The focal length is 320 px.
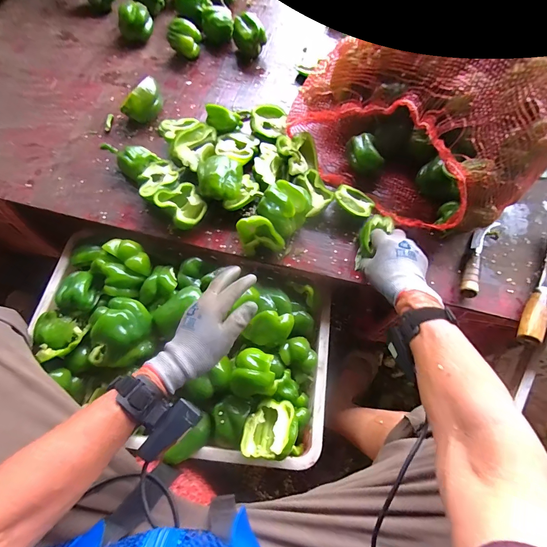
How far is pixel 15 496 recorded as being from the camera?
10.33 inches

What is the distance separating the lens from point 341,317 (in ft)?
2.893

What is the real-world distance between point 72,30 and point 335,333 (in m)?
1.007

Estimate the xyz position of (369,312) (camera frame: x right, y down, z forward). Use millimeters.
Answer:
(265, 111, 900)

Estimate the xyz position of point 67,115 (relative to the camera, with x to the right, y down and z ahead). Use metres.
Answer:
(-0.437, -0.333, 0.678)

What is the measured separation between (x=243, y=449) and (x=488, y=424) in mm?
315

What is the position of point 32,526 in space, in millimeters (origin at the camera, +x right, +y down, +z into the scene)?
(-211, 221, 273)

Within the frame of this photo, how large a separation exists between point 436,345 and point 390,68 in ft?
1.642

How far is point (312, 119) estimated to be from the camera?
0.621 metres

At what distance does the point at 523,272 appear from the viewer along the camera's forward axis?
56.7cm

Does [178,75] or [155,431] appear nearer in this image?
[155,431]

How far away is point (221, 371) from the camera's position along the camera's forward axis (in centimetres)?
50.6

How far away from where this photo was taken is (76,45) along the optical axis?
0.777 meters

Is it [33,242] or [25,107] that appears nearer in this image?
[25,107]

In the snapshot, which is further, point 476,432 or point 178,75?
point 178,75

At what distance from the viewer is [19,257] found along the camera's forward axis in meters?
0.797

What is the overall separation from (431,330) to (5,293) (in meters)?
0.972

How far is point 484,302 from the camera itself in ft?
1.779

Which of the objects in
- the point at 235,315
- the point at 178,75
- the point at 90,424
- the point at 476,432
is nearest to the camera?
the point at 476,432

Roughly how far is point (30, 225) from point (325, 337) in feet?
2.314

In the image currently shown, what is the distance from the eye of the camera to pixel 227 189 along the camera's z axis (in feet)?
1.829

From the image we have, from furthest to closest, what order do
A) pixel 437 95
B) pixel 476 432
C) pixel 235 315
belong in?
pixel 437 95 → pixel 235 315 → pixel 476 432

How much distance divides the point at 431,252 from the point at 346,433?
13.99 inches
